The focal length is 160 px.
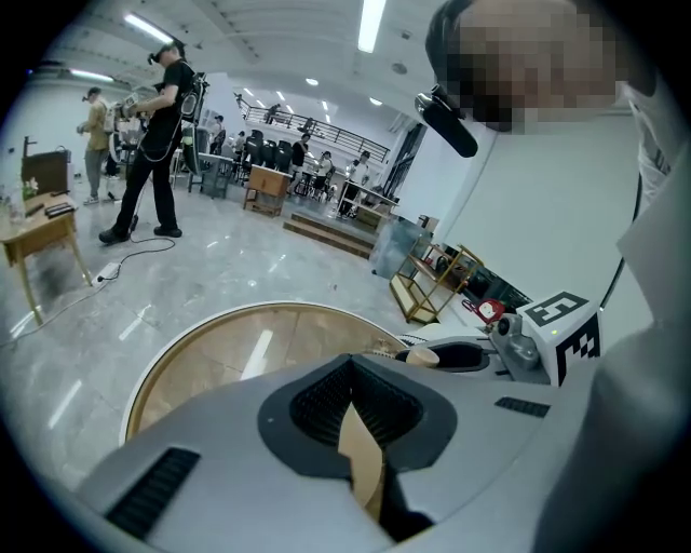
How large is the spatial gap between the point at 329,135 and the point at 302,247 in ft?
17.027

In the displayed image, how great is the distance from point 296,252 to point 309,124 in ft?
19.608

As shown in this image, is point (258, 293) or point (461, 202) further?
point (461, 202)

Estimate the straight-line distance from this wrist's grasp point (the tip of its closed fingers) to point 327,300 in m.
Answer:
1.137

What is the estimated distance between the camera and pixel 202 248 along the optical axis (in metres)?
1.107

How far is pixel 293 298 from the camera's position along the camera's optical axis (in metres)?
1.097

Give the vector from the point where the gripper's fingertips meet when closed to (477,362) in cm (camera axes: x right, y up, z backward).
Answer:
(12.7, -3.7, -1.8)

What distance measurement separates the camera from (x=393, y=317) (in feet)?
4.573

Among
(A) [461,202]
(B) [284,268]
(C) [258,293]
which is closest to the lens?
(C) [258,293]

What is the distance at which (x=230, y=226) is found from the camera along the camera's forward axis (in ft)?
5.543

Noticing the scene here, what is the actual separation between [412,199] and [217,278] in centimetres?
317.9

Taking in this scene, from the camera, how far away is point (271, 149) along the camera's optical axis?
2.834 meters

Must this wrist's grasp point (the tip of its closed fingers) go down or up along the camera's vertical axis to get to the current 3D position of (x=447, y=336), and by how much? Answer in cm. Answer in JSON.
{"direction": "down", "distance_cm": 32.0}

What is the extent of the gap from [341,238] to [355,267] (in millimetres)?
837

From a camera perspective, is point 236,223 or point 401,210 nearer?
point 236,223

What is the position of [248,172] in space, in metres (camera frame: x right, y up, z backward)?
(-2.090, 2.191, -2.870)

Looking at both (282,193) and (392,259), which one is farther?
(282,193)

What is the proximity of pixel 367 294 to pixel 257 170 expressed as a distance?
253.2cm

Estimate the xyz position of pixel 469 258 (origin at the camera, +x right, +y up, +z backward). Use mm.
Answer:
(1306, 164, -1495)

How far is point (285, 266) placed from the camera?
4.673 feet

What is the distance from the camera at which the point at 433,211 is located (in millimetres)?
2069

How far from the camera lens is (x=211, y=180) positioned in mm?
2311

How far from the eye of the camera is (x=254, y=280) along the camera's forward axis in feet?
3.561

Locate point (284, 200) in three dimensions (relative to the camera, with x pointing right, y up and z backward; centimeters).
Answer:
(-121.1, 145.1, -293.9)

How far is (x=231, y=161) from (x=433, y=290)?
377.7 centimetres

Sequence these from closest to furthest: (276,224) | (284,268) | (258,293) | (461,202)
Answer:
1. (258,293)
2. (284,268)
3. (461,202)
4. (276,224)

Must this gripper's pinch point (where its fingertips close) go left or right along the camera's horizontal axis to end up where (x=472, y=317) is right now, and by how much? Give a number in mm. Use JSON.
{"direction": "right", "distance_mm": 1026}
